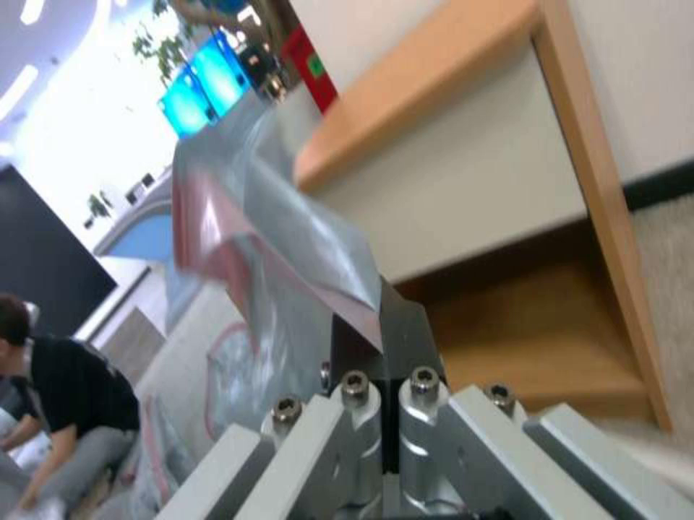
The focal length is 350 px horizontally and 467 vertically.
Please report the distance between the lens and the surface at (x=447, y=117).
36.6 cm

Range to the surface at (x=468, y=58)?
33.0 cm

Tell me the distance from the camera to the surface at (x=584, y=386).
48.0 cm

